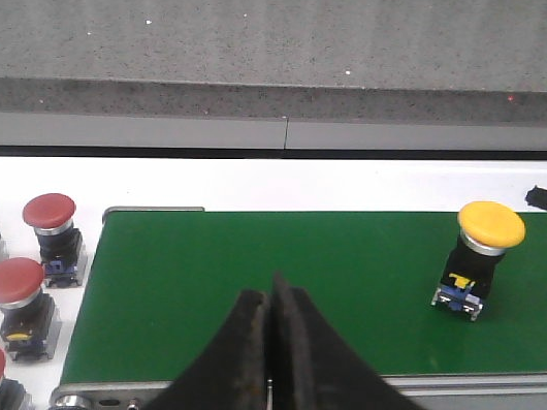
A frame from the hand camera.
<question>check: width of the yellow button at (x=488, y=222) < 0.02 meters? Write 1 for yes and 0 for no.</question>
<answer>0</answer>
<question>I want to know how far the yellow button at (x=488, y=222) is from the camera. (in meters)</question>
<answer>0.315 meters</answer>
